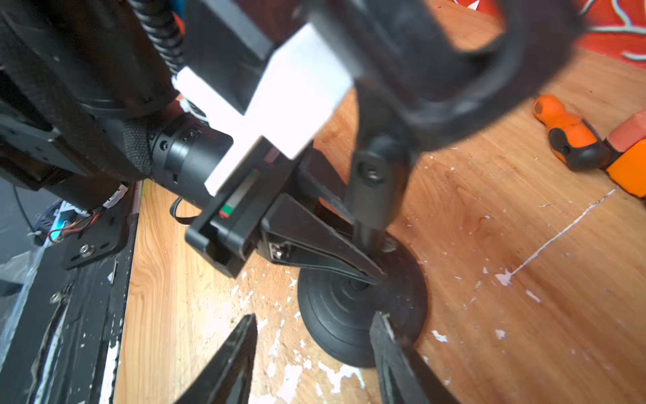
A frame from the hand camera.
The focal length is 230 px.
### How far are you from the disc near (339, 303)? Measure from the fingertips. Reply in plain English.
roughly 105 mm

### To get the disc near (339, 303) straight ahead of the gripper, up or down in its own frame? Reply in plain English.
Move down.

